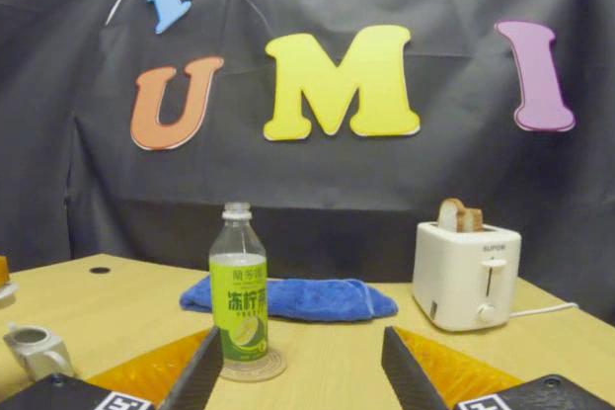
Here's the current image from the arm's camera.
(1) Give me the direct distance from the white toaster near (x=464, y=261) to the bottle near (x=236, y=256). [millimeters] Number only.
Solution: 290
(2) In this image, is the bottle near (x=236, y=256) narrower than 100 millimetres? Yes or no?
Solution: Yes.
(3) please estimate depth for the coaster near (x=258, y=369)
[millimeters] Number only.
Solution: 311
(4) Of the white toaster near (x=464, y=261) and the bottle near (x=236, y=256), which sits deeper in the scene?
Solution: white toaster
